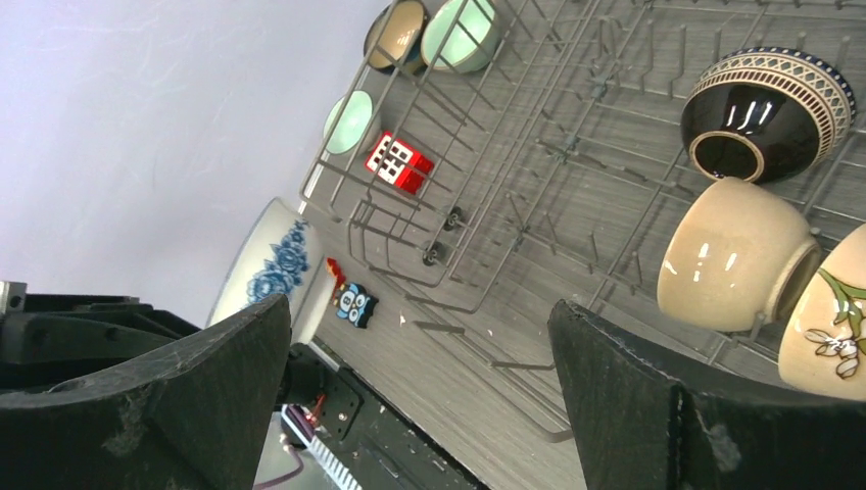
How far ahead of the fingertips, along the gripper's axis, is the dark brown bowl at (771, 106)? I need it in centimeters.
~19.3 centimeters

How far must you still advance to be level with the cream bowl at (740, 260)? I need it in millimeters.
~92 millimeters

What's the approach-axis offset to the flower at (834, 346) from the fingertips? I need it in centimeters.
~3.3 centimeters

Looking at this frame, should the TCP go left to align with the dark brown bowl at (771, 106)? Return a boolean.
false

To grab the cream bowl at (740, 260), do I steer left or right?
right

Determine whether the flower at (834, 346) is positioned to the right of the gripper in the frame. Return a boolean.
true

